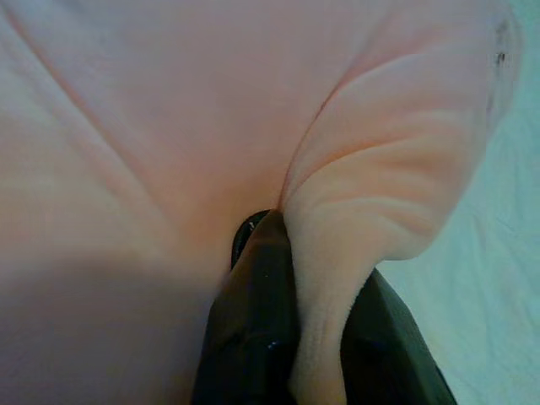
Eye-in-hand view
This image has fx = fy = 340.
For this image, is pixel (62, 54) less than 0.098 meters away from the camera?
Yes
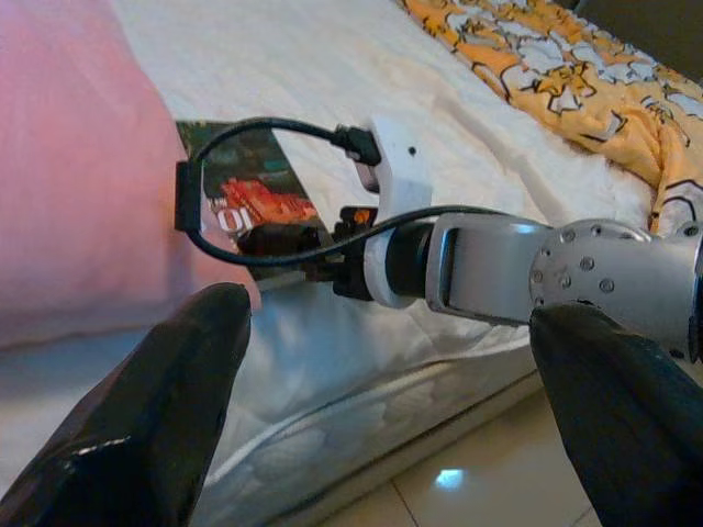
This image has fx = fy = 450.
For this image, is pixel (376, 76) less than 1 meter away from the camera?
Yes
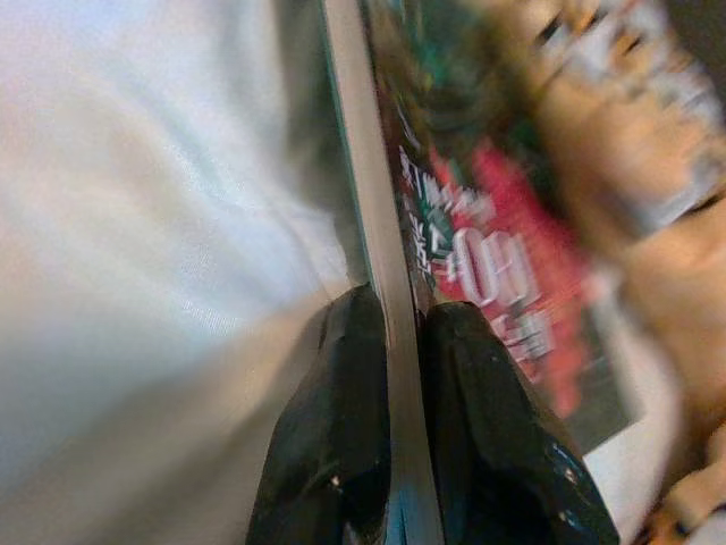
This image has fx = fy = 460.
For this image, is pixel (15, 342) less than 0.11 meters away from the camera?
Yes
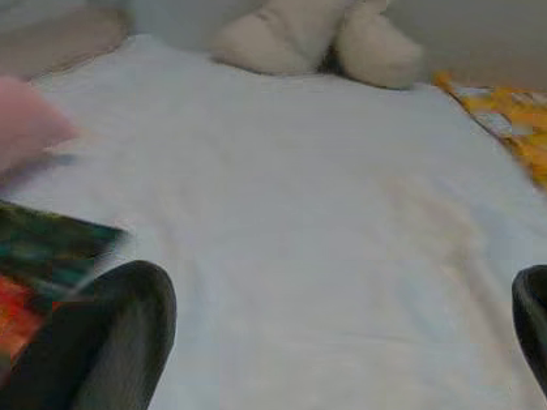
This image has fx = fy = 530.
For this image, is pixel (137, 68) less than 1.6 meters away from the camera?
Yes
